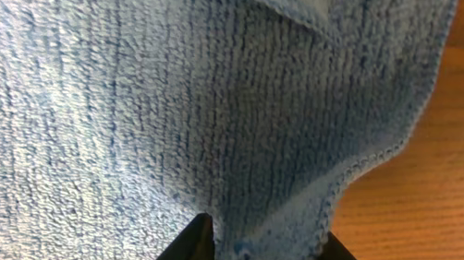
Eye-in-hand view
Q: Tell me how to nudge the arm so it's aiming right at the cloth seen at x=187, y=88. (in cm)
A: left by 2.1, up by 4.2
Q: Tool tip moves 4.8 centimeters along its heading. Still short of the cloth afterwards? Return a boolean.
A: false
